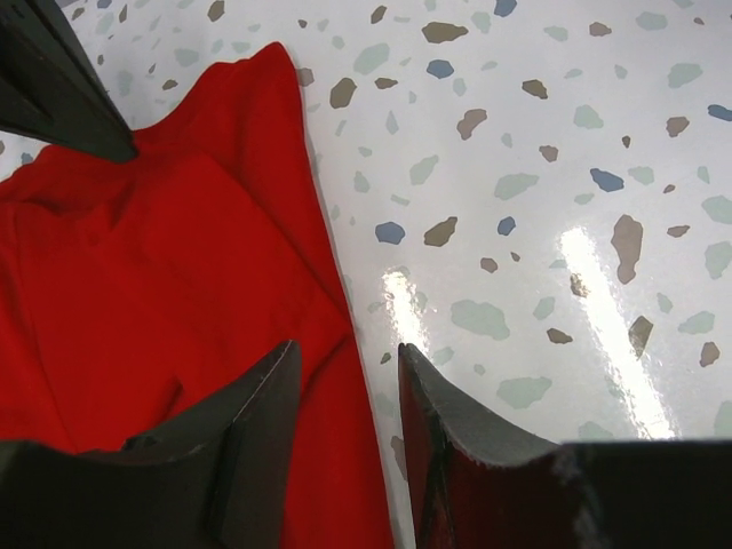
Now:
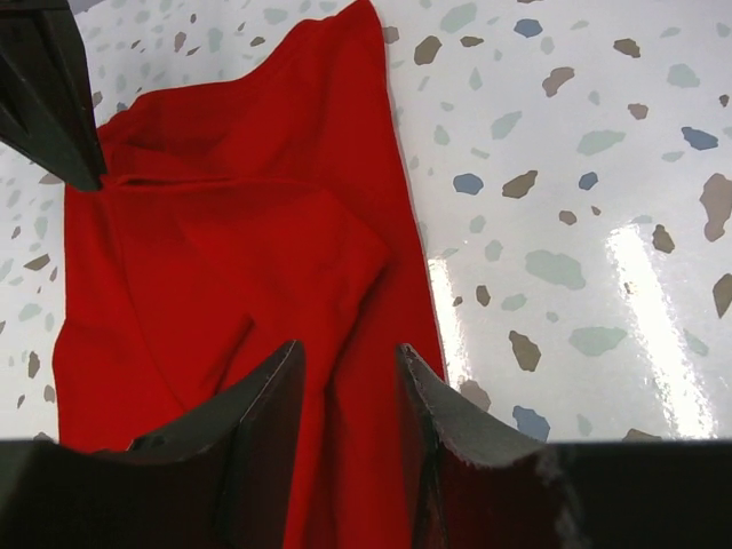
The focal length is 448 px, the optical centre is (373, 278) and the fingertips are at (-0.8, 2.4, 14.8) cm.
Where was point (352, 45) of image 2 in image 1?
[267, 88]
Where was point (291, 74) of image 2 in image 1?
[206, 120]
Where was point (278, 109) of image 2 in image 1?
[193, 160]
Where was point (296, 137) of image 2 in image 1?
[213, 190]
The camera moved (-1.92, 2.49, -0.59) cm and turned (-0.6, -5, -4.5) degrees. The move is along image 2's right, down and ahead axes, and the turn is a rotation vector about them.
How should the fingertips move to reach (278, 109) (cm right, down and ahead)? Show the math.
Match in image 1: (193, 160)
Lens distortion: small
Without the rotation = (193, 160) rotated by (0.6, 5, 4.5) degrees = (246, 147)
Shift in y = 147 − 109 = 38 px
Pixels from centre = 147 − 278 = -131 px
Depth = (focal length × move down − pixels from centre × move ahead) / shift = (448 × 2.49 − (-131) × (-0.59)) / 38 = (1115.52 − 77.29) / 38 = 1038.23 / 38 = 27.3 cm
Right of the camera = (x − centre x) × depth / focal length = (278 − 373) × 27.3 / 448 = -5.8 cm
Down from the camera = (y − centre y) × depth / focal length = (109 − 278) × 27.3 / 448 = -10.3 cm
Offset = (right, down, depth) − fingertips = (-5.8, -10.3, 27.3) − (-0.8, 2.4, 14.8) = (-5.0, -12.7, 12.5) cm
Would closing now pinch that exact spot? no
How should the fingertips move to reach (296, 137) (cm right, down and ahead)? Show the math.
Match in image 1: (213, 190)
Lens distortion: small
Without the rotation = (213, 190) rotated by (0.6, 5, 4.5) degrees = (263, 177)
Shift in y = 177 − 137 = 40 px
Pixels from centre = 177 − 278 = -101 px
Depth = (focal length × move down − pixels from centre × move ahead) / shift = (448 × 2.49 − (-101) × (-0.59)) / 40 = (1115.52 − 59.59) / 40 = 1055.93 / 40 = 26.4 cm
Right of the camera = (x − centre x) × depth / focal length = (296 − 373) × 26.4 / 448 = -4.5 cm
Down from the camera = (y − centre y) × depth / focal length = (137 − 278) × 26.4 / 448 = -8.3 cm
Offset = (right, down, depth) − fingertips = (-4.5, -8.3, 26.4) − (-0.8, 2.4, 14.8) = (-3.7, -10.7, 11.6) cm
Would closing now pinch that exact spot? no
